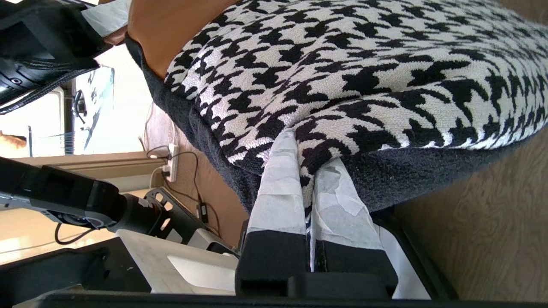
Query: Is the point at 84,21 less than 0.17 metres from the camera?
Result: no
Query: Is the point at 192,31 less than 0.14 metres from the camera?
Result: no
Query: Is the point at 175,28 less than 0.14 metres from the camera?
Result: no
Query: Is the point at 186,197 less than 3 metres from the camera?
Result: yes
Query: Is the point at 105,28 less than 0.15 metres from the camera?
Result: no
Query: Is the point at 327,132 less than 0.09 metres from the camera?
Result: no
